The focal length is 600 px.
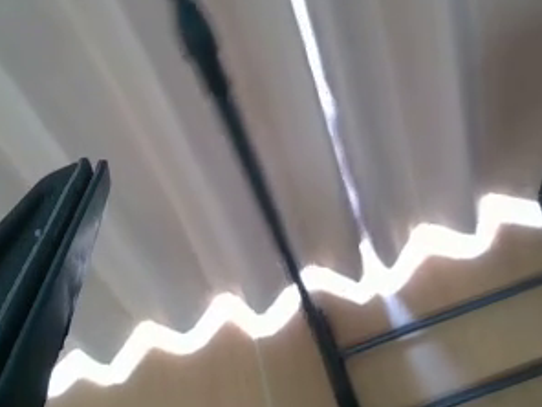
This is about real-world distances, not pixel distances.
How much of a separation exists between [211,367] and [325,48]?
2.448ft

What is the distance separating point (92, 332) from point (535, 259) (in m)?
0.940

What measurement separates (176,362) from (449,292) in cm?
60.7

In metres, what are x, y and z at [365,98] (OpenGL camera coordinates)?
(0.144, 0.165, -0.937)

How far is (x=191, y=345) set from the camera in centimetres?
132.7

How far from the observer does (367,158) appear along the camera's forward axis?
103.5 cm

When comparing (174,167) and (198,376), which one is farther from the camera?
(198,376)

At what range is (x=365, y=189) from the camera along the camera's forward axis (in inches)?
43.10

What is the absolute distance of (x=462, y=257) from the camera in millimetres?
1285

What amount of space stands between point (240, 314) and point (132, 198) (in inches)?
16.96

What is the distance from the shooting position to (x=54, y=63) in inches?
31.97

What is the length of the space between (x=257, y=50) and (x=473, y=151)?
475 millimetres

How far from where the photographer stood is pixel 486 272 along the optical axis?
1.249 m

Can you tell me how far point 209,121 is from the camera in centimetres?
94.4

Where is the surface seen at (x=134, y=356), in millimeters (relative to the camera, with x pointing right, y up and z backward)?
(-312, -345, -1349)

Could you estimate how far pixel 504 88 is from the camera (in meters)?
1.005

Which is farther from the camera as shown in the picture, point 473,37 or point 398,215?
point 398,215

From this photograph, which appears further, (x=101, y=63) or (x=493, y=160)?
(x=493, y=160)

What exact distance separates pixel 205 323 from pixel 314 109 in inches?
24.07

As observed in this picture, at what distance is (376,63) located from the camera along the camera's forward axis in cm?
90.0

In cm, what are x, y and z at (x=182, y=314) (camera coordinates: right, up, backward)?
(-19.4, -23.7, -127.7)
